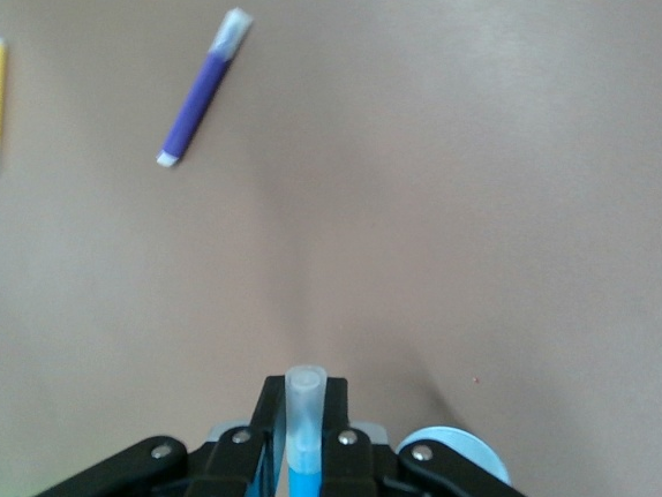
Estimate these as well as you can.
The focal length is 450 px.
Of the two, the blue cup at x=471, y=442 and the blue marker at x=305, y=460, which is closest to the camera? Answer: The blue marker.
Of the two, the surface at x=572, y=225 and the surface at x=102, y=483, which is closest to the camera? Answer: The surface at x=102, y=483.
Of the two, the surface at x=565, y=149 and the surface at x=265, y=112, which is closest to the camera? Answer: The surface at x=565, y=149.
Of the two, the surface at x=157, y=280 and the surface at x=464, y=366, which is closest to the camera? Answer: The surface at x=464, y=366.
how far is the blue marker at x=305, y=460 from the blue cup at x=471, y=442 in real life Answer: 190 millimetres.
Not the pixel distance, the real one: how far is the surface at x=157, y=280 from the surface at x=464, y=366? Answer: 263 millimetres.
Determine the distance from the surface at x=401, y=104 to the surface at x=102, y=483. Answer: 275 millimetres.
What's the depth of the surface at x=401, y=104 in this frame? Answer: 306 millimetres.
